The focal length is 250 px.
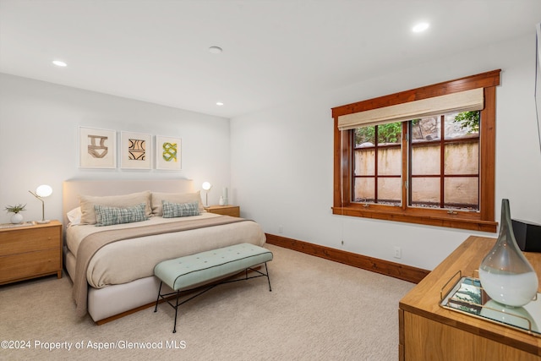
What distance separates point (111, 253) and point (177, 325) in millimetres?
820

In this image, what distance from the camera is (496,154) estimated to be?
2387mm

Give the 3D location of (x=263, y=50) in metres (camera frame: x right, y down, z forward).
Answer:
(-0.07, -1.28, 2.51)

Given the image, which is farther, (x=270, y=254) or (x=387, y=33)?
(x=270, y=254)

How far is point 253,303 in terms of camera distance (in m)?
2.43

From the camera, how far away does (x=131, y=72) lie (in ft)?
9.94

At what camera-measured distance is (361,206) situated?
138 inches

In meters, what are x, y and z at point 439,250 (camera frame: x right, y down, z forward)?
(1.82, 0.75, 2.73)

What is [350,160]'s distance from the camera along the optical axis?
11.9ft

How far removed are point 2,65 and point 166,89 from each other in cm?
173

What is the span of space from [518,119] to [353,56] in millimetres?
1590

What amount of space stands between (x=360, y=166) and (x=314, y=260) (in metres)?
1.48

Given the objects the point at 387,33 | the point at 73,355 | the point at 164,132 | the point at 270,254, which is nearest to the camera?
the point at 73,355

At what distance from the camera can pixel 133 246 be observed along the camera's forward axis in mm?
2289

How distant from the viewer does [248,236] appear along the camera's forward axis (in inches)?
125

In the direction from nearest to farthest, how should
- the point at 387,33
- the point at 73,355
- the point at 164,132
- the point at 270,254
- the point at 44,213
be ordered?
the point at 73,355 < the point at 387,33 < the point at 270,254 < the point at 44,213 < the point at 164,132

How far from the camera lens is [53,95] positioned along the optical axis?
341cm

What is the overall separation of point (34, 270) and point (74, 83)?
237 cm

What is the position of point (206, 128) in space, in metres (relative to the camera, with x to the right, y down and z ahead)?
(-1.25, -1.03, 5.00)

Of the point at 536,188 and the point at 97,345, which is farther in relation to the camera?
the point at 536,188

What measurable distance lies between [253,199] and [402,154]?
2756 mm

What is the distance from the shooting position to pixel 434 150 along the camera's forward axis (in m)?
2.92

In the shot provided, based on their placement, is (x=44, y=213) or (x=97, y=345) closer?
(x=97, y=345)
